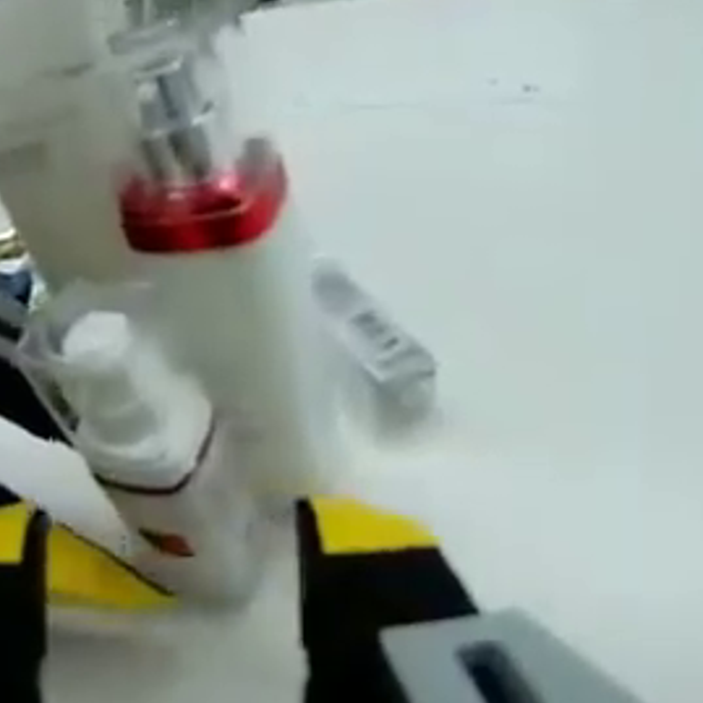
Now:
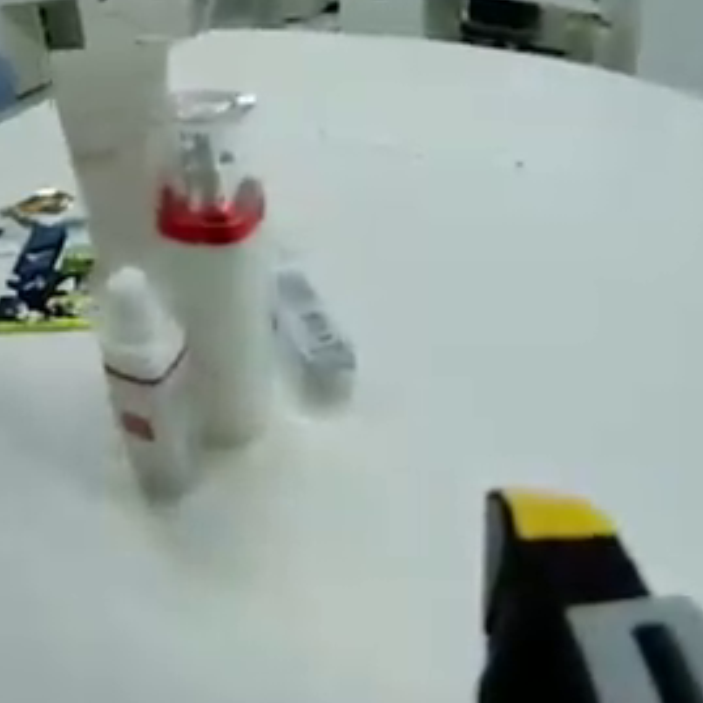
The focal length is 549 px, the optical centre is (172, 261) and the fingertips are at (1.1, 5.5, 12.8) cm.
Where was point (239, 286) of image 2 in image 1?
[265, 297]
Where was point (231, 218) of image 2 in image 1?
[238, 199]
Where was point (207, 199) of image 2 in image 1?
[196, 177]
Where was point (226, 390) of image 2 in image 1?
[278, 448]
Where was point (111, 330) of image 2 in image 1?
[94, 427]
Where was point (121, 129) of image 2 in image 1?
[43, 108]
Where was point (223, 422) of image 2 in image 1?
[284, 489]
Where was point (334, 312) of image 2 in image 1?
[388, 308]
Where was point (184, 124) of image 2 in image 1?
[134, 65]
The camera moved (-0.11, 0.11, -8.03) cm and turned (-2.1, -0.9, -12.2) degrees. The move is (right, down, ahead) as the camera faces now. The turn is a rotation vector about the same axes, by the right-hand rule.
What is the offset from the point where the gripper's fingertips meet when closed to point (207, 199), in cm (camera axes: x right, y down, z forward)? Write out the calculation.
In image 1: (196, 177)
Lens distortion: small
Without the rotation = (196, 177) rotated by (2.1, 0.9, 12.2) degrees = (224, 164)
Disparity in y = 164 - 199 = -35 px
Pixels from centre = 164 - 261 = -97 px
Depth = (focal length × move down - pixels from centre × move ahead) / disparity = (549 × 0.11 - (-97) × (-8.03)) / (-35) = (60.39 - 778.91) / (-35) = -718.52 / (-35) = 20.5 cm
Right of the camera = (x - centre x) × depth / focal length = (207 - 172) × 20.5 / 549 = 1.3 cm
Down from the camera = (y - centre y) × depth / focal length = (199 - 261) × 20.5 / 549 = -2.3 cm
Offset = (right, down, depth) - fingertips = (1.3, -2.3, 20.5) - (1.1, 5.5, 12.8) = (0.2, -7.8, 7.7) cm
Between the fingers? no
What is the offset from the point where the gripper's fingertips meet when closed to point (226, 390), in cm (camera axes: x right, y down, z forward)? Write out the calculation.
In image 1: (278, 448)
Lens distortion: too large to triangulate
Estimated depth ≈ 24.4 cm
Right of the camera ≈ 2.5 cm
Down from the camera ≈ 5.9 cm
Offset = (right, down, depth) - fingertips = (2.5, 5.9, 24.4) - (1.1, 5.5, 12.8) = (1.4, 0.4, 11.6) cm
Between the fingers? no
